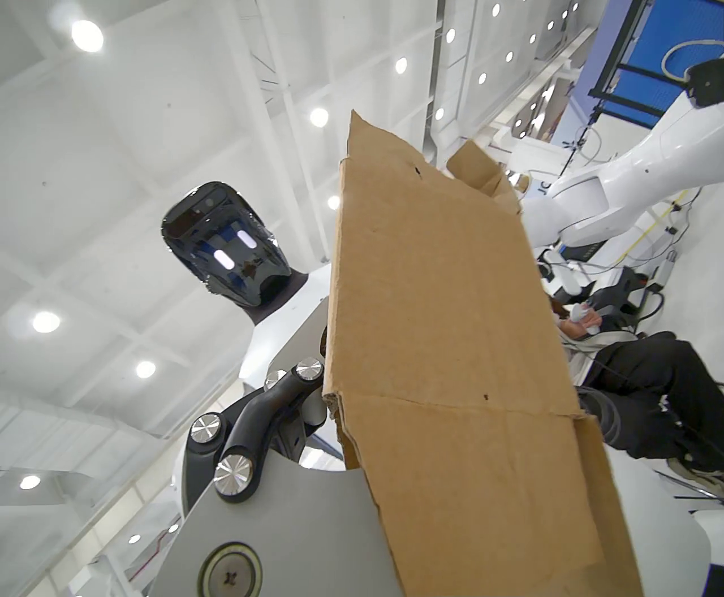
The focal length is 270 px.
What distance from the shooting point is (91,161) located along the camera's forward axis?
2.480 metres

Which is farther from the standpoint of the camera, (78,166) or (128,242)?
(128,242)

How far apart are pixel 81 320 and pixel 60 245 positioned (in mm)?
977

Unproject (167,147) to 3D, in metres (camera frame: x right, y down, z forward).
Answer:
(-1.970, -1.484, 2.832)

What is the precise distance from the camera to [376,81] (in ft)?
11.948

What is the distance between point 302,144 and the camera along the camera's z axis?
11.125 feet

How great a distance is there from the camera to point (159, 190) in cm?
297.0

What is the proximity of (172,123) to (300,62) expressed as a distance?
158.8 centimetres

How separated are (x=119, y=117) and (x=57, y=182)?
0.840 m

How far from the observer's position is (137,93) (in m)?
2.454

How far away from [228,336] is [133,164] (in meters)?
2.799

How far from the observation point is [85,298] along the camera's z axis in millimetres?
3002

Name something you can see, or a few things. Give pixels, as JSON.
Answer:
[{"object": "carton", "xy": [453, 340]}]

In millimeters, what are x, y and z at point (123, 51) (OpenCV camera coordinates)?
(-2053, -2125, 2229)

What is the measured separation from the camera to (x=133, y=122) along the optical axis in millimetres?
2545

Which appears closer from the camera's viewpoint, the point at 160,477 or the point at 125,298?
the point at 125,298

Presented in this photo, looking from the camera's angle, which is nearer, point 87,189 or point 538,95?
point 87,189

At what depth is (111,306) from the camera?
3.234m
